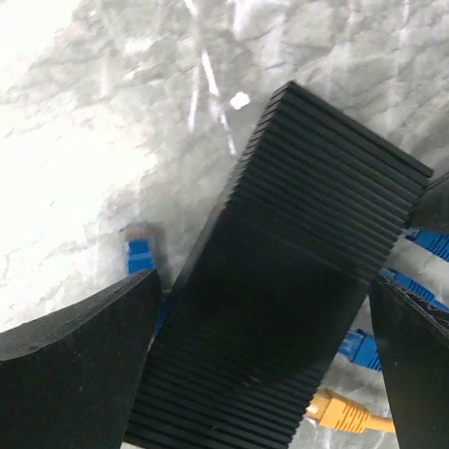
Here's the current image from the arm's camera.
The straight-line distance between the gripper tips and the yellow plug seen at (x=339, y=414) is 0.074 m.
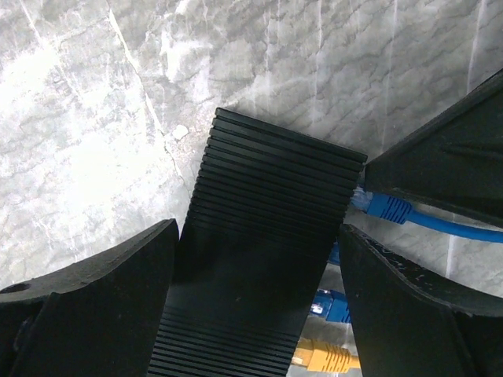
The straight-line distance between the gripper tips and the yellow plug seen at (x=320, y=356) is 0.077 m.
